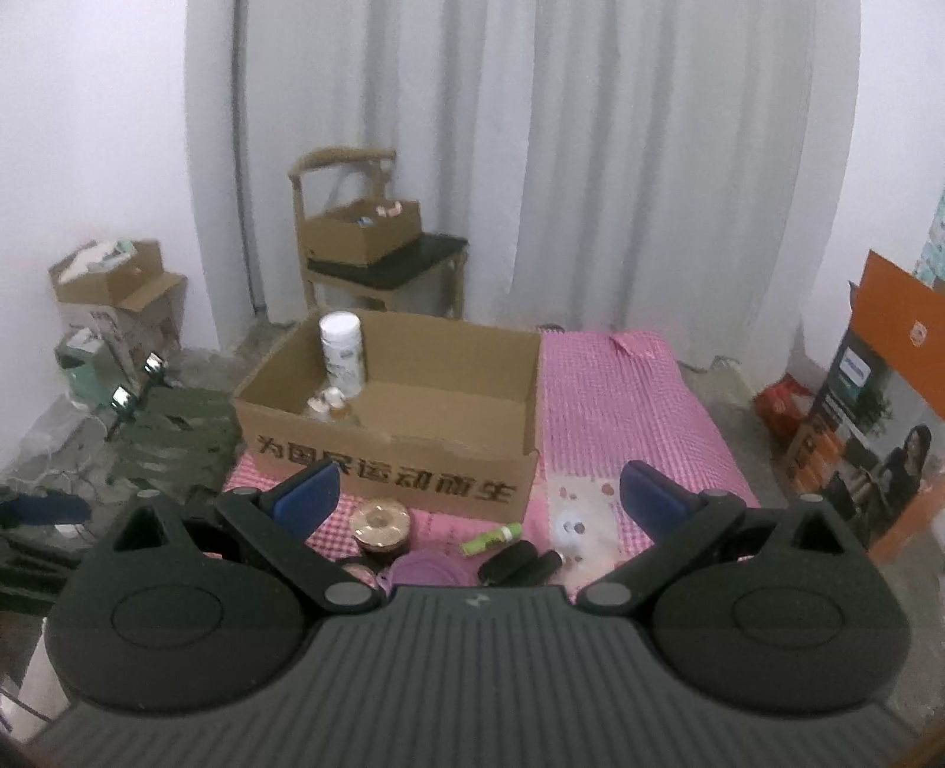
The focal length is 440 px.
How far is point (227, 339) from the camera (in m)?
1.53
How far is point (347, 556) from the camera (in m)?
0.38
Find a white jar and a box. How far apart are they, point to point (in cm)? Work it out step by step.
White jar: pixel (342, 345), depth ~ 54.8 cm
Box: pixel (332, 236), depth ~ 111.8 cm
Gap in the image plane ~ 38.9 cm
Depth gap = 111.8 - 54.8 = 57.0 cm
Total distance = sqrt(gap in the image plane**2 + depth gap**2) = sqrt(38.9**2 + 57.0**2) = 69.0 cm
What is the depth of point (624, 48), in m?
1.07
